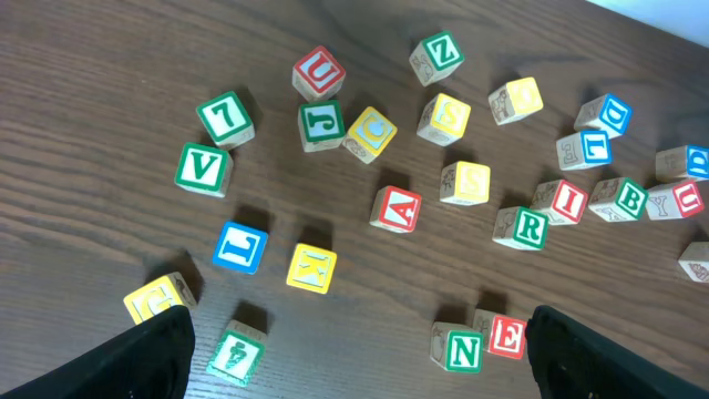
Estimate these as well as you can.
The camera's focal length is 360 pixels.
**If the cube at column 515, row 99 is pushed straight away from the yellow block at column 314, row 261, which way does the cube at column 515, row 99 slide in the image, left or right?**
right

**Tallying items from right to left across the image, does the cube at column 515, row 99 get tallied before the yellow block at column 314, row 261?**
yes

